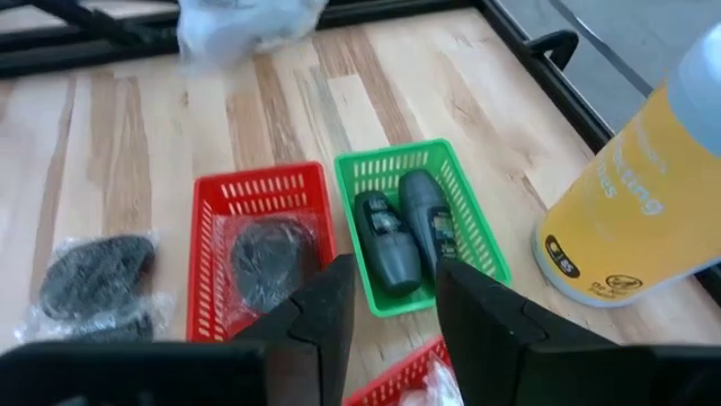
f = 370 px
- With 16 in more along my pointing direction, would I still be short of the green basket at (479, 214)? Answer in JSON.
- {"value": false}
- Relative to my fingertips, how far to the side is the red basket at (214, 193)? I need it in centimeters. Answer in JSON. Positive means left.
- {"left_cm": 14.4}
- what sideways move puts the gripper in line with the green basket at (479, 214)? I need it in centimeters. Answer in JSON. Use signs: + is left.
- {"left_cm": -9.0}
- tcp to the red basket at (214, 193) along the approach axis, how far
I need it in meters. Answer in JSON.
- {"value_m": 0.219}
